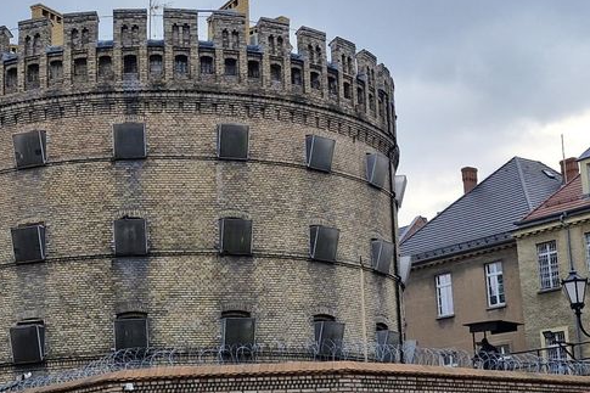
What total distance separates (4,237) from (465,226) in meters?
21.7

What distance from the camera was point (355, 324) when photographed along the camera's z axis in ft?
96.7

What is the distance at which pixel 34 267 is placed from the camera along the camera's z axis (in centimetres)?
2762

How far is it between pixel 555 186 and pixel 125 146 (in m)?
22.9

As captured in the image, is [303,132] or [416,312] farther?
[416,312]

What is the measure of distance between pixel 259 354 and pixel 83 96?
831 cm

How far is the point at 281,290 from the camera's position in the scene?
92.2ft

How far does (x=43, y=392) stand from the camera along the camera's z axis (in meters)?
19.2

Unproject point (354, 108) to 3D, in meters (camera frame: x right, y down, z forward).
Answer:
(1.74, -2.56, 31.44)

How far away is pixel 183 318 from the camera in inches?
1064

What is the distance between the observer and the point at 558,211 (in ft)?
127

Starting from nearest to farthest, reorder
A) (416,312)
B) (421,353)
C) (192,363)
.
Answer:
(192,363)
(421,353)
(416,312)

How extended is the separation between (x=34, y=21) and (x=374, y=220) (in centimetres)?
1116

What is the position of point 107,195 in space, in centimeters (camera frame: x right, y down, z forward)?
(-488, -3, 2775)

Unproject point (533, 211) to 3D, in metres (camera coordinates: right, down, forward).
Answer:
(8.92, 0.55, 40.49)

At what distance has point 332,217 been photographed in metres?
29.8

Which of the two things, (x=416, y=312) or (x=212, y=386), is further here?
(x=416, y=312)

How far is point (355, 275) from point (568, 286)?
32.9 feet

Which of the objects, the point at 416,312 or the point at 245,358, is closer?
the point at 245,358

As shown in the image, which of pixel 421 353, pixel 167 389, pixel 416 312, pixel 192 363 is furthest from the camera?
pixel 416 312

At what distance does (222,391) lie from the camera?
1792 cm

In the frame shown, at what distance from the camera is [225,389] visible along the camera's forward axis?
17.9 metres

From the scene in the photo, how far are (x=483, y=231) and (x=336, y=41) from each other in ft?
46.9
